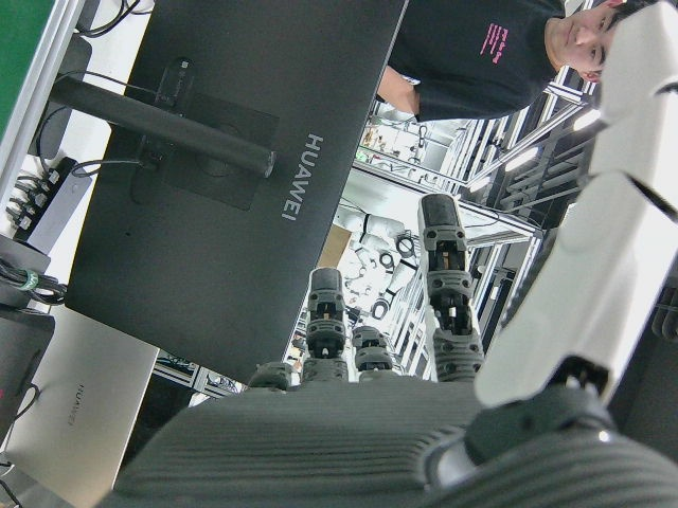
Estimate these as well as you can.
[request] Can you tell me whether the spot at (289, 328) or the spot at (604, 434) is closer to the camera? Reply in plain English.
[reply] I'd say the spot at (604, 434).
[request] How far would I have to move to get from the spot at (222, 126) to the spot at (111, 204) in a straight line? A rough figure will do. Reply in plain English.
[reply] ~183 mm
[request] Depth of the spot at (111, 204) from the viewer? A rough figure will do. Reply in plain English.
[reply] About 648 mm from the camera.
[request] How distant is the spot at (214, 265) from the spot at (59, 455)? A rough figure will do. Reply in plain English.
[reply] They're about 505 mm apart.
